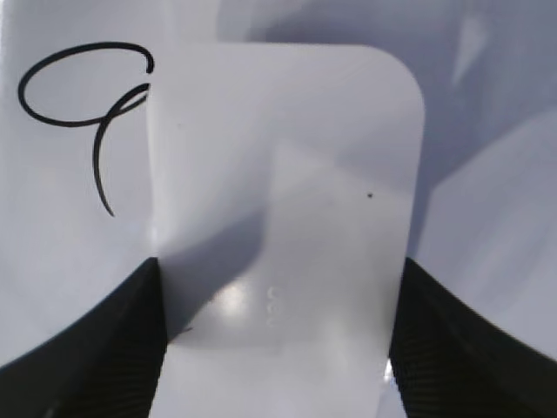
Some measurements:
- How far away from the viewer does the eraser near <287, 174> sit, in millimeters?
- 102 millimeters.
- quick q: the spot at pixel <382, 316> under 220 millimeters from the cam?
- Yes.
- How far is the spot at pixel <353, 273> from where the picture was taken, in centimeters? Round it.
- 11 centimeters.
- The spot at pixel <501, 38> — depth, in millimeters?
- 130 millimeters.
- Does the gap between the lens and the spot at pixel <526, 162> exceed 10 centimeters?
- Yes.
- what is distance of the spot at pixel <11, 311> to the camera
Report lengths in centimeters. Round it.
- 20 centimeters.
